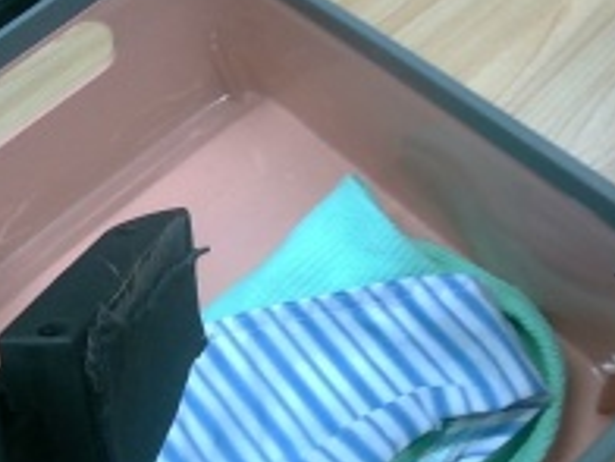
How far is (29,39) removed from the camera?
0.29m

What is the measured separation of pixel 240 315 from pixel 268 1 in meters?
0.12

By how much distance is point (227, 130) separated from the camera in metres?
0.34

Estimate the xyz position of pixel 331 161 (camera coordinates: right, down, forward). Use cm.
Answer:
(1.2, -3.1, 31.2)

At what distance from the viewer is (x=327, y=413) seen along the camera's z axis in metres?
0.22

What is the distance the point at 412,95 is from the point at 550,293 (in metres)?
0.08

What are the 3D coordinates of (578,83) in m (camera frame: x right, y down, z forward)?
(0.123, -0.067, 0.300)

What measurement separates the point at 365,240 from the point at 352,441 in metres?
0.08

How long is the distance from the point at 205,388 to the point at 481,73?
0.638ft

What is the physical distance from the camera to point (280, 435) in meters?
0.23

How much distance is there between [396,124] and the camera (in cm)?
24.5

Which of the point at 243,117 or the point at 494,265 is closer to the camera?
the point at 494,265

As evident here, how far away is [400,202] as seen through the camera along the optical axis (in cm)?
28.8

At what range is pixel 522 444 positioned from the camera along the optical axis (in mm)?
212

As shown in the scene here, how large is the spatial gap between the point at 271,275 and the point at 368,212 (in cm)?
4.3

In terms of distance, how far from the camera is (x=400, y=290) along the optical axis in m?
0.23

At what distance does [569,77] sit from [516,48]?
0.03 m

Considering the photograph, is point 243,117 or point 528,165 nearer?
point 528,165

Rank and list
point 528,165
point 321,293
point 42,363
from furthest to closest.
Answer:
point 321,293, point 528,165, point 42,363

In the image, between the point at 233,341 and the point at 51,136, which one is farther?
the point at 51,136

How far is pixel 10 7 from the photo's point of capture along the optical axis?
171.6cm

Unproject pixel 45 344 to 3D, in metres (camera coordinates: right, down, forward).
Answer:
(-0.027, 0.012, 0.073)

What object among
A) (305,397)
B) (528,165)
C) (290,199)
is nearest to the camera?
(528,165)
